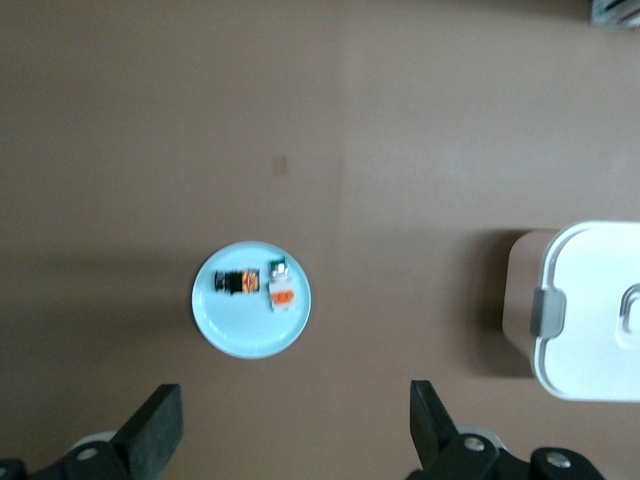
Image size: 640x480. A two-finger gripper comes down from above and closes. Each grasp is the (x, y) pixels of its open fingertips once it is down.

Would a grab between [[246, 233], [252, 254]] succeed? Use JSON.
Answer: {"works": true}

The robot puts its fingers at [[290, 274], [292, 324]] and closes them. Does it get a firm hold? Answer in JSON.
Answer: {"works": false, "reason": "too_narrow"}

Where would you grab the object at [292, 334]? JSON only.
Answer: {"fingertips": [[265, 299], [317, 299]]}

